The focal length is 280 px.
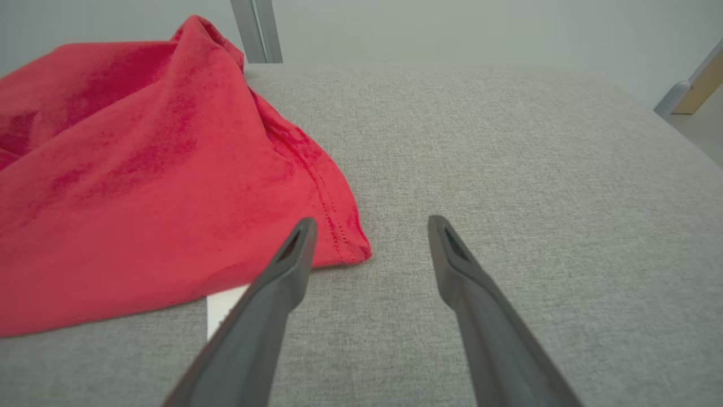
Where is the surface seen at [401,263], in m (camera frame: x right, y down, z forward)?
(0.022, 0.033, 0.150)

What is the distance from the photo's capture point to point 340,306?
13.5 centimetres

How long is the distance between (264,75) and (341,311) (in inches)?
10.36

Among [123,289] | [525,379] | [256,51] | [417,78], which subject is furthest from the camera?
[256,51]

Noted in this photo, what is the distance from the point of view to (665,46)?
1.859 ft

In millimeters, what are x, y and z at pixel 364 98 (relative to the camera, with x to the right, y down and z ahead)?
(3, -96, 258)

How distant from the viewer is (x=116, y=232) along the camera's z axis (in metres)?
0.150

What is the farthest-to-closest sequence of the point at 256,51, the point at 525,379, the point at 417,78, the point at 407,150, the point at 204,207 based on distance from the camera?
1. the point at 256,51
2. the point at 417,78
3. the point at 407,150
4. the point at 204,207
5. the point at 525,379

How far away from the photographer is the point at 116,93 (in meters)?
0.202

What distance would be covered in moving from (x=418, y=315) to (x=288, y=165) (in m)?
0.115

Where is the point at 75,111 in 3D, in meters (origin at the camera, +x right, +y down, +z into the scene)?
(-0.199, -0.063, 0.184)

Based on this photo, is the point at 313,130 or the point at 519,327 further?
the point at 313,130

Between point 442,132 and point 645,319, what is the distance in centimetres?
16.6

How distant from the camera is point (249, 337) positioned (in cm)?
6.2

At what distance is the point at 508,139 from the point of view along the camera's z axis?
22.2 cm

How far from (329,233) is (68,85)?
214mm

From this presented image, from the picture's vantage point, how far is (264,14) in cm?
52.9

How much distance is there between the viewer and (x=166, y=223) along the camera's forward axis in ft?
0.506

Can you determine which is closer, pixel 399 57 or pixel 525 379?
pixel 525 379

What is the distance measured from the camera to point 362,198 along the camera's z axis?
177 mm

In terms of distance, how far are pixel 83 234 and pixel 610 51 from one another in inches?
34.95

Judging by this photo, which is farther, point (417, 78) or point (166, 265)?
point (417, 78)

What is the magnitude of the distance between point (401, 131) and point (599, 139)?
0.171m
